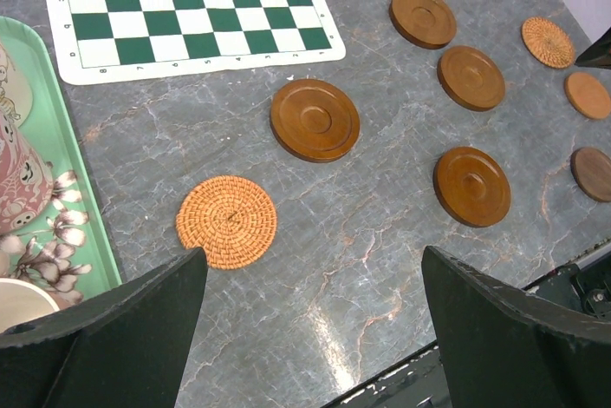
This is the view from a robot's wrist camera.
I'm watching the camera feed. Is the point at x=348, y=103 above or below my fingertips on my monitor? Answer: above
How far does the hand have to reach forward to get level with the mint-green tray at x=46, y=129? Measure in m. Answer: 0.209 m
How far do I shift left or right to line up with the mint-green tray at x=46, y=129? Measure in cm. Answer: left: 26.1 cm
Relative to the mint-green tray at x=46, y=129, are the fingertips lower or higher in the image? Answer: lower
